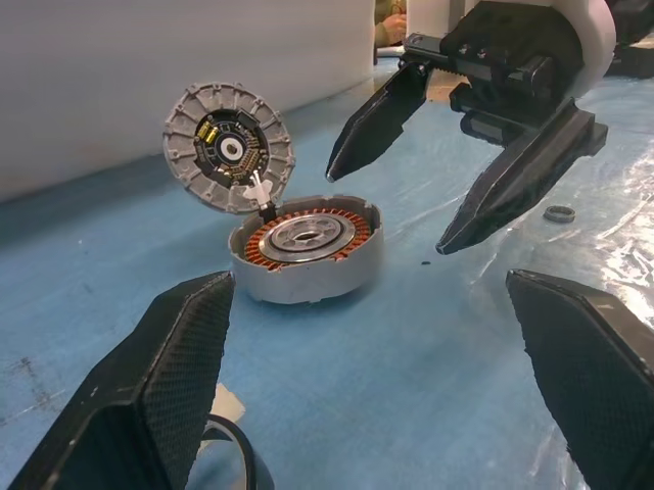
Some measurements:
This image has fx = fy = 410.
What's the distance from my viewpoint to the motor housing located at (x=307, y=249)? Answer: Roughly 22.9 centimetres.
What depth does the camera see the propped-up lid located at (x=228, y=149) at? Answer: Roughly 26.4 centimetres.
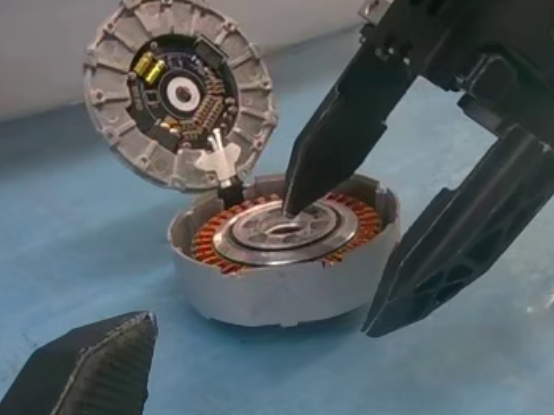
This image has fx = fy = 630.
What's the distance from my viewpoint to the lid located at (x=179, y=87)? Answer: Roughly 28.1 centimetres.
What depth does the camera see the spot at pixel (x=280, y=411) at? Answer: Roughly 20.1 centimetres.
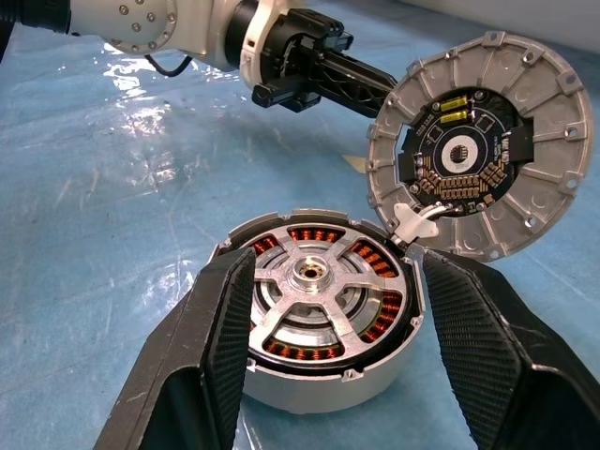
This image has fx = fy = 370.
What's the distance from my viewpoint to the spot at pixel (x=497, y=359)? Answer: Roughly 6.8 centimetres.
What depth does the camera see the spoked rotor located at (x=313, y=281) at? Answer: Roughly 15.1 centimetres.
